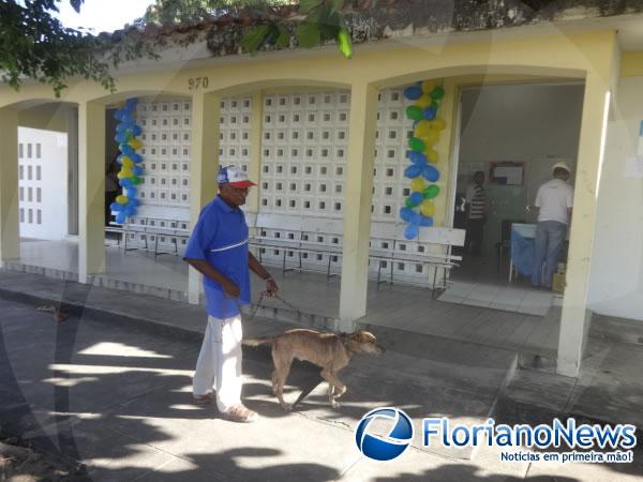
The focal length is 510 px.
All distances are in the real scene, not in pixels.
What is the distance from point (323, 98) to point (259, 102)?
113 centimetres

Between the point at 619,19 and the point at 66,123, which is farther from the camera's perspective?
the point at 66,123

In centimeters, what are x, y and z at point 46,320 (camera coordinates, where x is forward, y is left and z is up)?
(606, 328, -95)

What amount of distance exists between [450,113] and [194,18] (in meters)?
3.36

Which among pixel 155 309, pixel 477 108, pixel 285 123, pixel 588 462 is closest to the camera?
pixel 588 462

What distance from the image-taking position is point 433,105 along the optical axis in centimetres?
666

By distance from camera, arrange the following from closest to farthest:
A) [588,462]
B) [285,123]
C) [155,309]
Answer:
[588,462], [155,309], [285,123]

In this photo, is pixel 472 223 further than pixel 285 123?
Yes

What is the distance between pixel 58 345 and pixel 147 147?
5318mm

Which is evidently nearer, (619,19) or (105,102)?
(619,19)

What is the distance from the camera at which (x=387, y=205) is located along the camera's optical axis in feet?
24.2

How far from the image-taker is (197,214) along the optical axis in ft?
20.1

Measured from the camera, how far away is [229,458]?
3.14 m

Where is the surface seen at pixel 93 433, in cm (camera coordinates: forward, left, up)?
(339, 152, -128)

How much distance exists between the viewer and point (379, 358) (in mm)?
4824

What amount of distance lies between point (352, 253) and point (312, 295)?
141cm

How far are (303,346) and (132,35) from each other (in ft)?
13.9

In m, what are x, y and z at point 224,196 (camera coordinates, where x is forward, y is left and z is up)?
(3.58, 0.68, 0.31)

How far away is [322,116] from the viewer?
775cm

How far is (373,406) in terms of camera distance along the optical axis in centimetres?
388

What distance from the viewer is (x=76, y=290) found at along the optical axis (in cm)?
695

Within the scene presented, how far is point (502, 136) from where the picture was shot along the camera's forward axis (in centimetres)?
1013

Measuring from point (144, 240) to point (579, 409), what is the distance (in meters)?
8.15
